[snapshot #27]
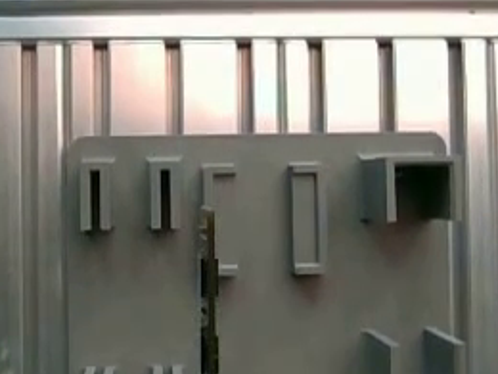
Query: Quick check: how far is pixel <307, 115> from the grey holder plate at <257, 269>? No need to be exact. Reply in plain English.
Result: approx 89 mm
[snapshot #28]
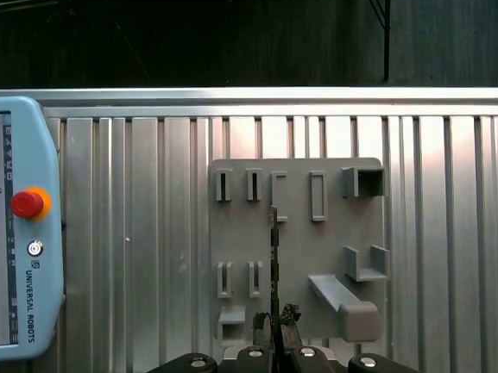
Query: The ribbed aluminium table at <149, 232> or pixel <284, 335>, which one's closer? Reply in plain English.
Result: Pixel <284, 335>, it seems.
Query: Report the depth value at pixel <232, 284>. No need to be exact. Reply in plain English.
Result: That's 408 mm.
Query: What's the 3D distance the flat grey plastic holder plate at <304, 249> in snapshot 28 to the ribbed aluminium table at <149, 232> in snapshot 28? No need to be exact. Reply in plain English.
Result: Roughly 188 mm in a straight line.
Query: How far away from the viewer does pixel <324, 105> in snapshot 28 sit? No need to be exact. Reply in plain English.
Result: 424 mm from the camera.
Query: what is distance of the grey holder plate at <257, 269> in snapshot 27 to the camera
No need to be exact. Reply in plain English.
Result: I'd estimate 417 mm.
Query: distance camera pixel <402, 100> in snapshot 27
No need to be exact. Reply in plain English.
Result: The depth is 435 mm.
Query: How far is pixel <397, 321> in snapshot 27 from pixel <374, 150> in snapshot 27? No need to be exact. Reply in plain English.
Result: My estimate is 94 mm.
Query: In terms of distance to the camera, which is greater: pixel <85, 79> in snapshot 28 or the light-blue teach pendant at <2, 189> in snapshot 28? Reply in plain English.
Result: Pixel <85, 79> in snapshot 28, I'd say.
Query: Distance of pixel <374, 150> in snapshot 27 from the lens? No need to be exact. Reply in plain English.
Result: It's roughly 427 mm from the lens.
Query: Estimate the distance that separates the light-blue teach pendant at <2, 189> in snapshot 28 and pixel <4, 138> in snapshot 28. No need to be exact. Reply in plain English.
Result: Straight line: 58 mm.
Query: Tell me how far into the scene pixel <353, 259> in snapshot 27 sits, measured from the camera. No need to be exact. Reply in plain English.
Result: Roughly 424 mm from the viewpoint.
